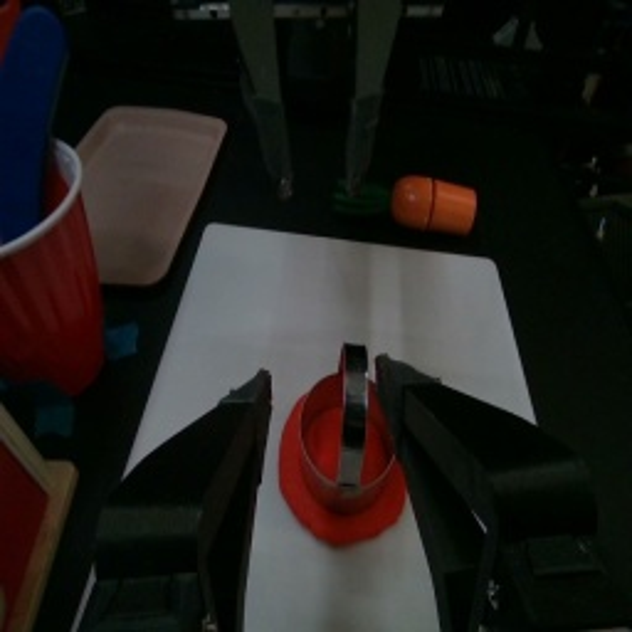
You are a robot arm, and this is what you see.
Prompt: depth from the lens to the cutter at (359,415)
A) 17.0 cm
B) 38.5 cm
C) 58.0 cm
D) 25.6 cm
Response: A

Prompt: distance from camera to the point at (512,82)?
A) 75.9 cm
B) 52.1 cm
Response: B

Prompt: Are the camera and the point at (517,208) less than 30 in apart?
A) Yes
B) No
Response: A

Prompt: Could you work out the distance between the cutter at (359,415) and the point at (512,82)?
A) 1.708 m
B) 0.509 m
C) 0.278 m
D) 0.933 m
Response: B

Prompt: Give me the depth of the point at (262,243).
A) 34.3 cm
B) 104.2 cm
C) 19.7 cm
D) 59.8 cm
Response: A

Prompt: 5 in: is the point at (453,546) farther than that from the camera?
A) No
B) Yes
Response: A

